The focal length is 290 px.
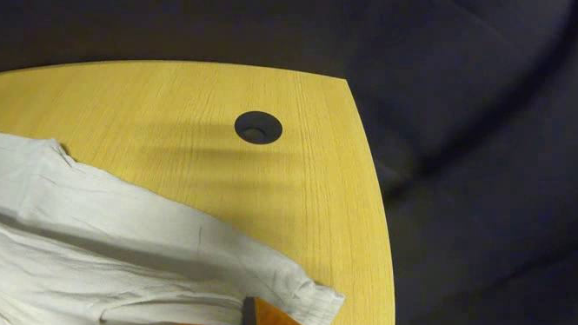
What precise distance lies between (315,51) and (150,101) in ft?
0.765

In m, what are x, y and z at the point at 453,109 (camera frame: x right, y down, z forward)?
(0.266, -0.097, 0.381)

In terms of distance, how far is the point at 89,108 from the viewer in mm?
293

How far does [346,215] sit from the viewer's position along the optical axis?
0.271 m

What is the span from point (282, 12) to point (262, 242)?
285 mm

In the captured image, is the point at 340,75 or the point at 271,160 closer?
the point at 271,160

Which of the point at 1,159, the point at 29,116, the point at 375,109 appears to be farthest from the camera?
the point at 375,109

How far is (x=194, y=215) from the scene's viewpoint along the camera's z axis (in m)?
0.225

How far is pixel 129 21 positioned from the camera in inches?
10.45

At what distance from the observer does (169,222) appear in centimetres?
21.6

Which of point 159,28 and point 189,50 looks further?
point 189,50

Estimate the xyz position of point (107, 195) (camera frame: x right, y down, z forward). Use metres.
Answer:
(-0.169, 0.034, 0.219)

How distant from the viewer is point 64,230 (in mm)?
178

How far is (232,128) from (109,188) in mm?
158

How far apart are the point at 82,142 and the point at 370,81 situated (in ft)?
1.377

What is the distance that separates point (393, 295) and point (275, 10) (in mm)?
362

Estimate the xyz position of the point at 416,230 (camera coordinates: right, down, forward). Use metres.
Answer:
(0.267, 0.149, 0.513)

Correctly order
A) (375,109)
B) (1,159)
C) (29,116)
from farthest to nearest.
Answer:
(375,109)
(29,116)
(1,159)

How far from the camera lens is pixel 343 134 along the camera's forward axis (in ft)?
1.144

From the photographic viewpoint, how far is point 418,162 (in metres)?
0.490

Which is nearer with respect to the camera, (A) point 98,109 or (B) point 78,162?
(B) point 78,162

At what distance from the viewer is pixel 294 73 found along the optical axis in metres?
0.410

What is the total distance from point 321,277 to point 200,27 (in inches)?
13.50
